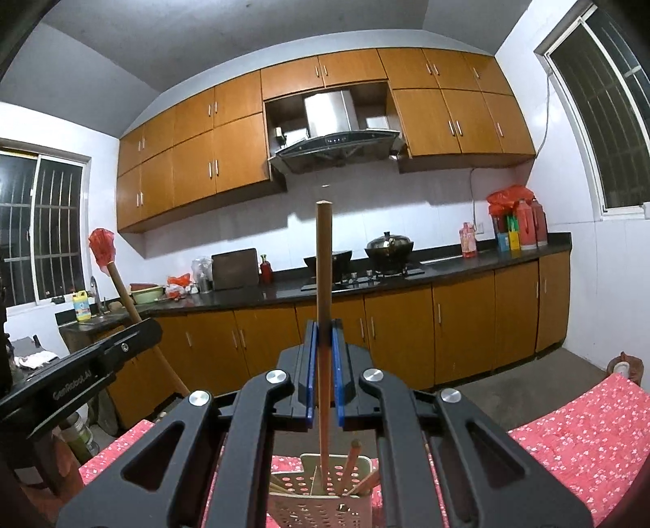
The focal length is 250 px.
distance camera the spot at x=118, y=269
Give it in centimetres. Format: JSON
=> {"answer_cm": 172.8}
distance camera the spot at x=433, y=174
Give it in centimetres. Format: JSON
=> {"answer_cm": 174.4}
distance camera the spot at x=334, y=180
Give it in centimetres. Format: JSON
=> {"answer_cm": 184.4}
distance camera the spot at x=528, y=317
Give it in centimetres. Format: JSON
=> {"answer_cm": 118.0}
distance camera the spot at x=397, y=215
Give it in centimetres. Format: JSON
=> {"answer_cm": 180.0}
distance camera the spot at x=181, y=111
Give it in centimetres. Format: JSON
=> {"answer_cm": 156.4}
